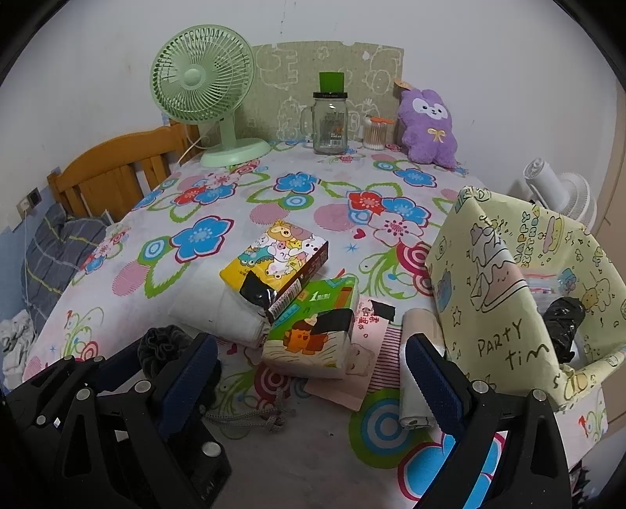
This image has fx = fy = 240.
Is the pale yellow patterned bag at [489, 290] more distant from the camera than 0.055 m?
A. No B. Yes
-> B
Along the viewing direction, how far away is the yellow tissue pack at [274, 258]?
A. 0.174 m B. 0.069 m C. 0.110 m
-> A
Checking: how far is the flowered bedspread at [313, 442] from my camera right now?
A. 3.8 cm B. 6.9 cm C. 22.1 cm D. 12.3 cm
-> D
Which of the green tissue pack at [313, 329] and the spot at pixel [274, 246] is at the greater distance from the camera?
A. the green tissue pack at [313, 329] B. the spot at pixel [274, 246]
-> B
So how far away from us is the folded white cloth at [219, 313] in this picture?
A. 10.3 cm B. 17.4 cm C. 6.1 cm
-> B
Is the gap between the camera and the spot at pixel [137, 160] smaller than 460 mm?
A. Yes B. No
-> B
